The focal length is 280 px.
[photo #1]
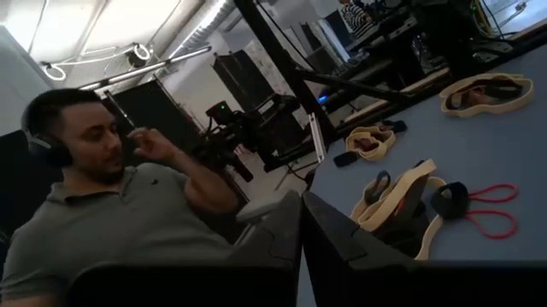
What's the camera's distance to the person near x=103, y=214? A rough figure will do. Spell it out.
Fifty-seven centimetres.
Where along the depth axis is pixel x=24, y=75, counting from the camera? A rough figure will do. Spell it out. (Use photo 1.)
Two hundred forty-nine centimetres.
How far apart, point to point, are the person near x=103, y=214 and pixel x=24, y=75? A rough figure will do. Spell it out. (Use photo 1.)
Two hundred eighty-six centimetres.
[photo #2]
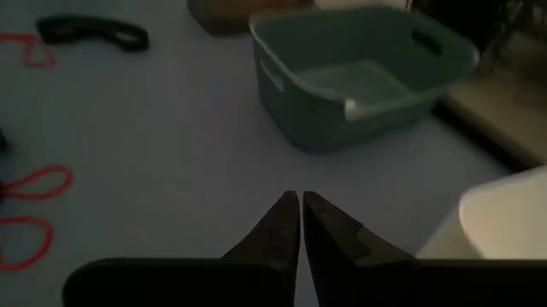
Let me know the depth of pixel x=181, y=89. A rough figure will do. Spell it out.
Thirty-two centimetres.
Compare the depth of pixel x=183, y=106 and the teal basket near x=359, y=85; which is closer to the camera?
Pixel x=183, y=106.
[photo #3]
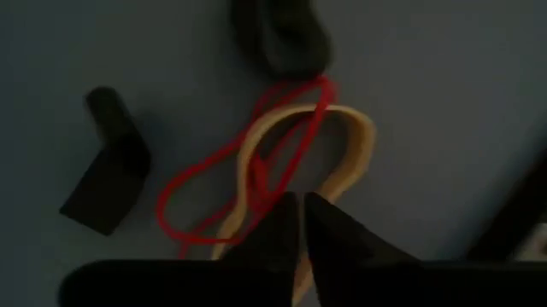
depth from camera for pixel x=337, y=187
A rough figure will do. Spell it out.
Twelve centimetres.
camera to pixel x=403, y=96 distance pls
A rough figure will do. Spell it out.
Thirteen centimetres.
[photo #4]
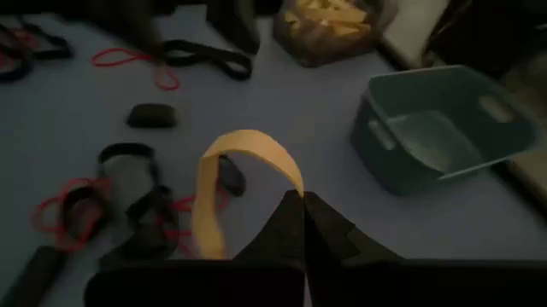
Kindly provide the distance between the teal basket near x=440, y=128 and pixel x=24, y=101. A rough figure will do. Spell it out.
Fifty-six centimetres.
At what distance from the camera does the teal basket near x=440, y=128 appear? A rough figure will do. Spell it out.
Forty-two centimetres.
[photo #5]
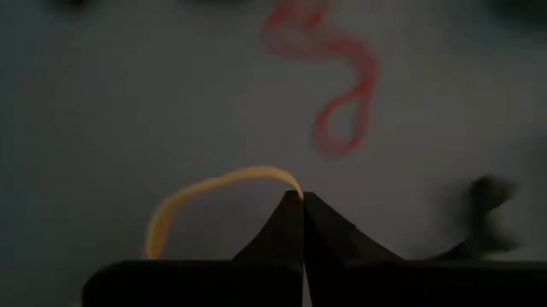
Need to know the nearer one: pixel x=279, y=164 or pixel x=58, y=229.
Pixel x=58, y=229.
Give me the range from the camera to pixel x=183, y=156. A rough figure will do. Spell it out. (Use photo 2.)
Twenty-five centimetres.
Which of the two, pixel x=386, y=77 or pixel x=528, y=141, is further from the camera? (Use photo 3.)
Pixel x=528, y=141.
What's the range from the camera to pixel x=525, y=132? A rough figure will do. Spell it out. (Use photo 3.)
Fifteen centimetres.
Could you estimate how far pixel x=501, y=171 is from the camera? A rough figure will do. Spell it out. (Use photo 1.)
Thirty-three centimetres.
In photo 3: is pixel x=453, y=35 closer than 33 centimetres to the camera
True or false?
True.
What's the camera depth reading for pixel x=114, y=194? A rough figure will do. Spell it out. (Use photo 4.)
Twenty-eight centimetres.
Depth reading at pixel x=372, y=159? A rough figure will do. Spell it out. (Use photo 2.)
Twenty-seven centimetres.
